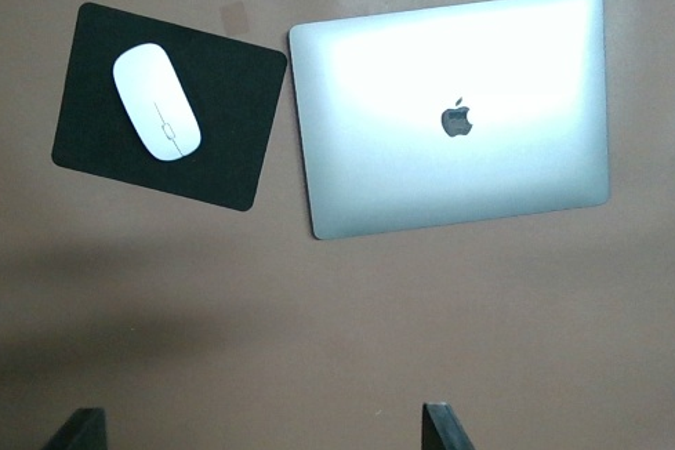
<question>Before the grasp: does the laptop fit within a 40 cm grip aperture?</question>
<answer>yes</answer>
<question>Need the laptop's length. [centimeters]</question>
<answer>30.1 cm or so.</answer>
